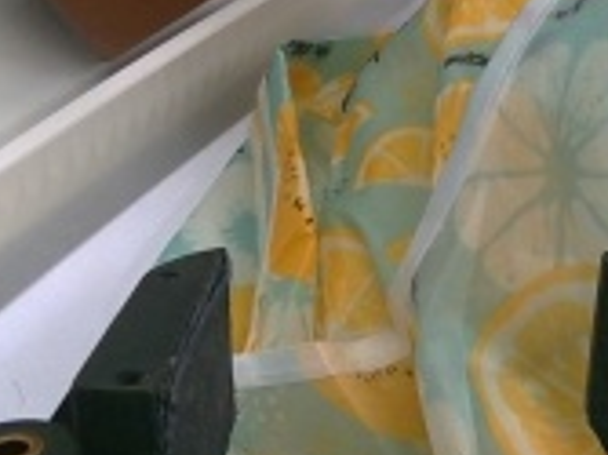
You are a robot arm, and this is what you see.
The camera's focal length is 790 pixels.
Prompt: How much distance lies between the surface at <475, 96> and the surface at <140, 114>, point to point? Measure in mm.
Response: about 102 millimeters

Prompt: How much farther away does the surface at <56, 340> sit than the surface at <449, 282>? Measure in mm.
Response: about 53 millimeters

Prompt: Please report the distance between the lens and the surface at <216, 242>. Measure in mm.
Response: about 208 millimeters

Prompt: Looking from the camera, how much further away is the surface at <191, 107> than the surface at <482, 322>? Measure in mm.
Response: about 106 millimeters

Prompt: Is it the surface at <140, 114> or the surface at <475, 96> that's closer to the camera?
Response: the surface at <475, 96>

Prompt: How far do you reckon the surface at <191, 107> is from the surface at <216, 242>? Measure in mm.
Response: about 53 millimeters

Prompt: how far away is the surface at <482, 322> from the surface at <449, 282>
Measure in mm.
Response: about 9 millimeters

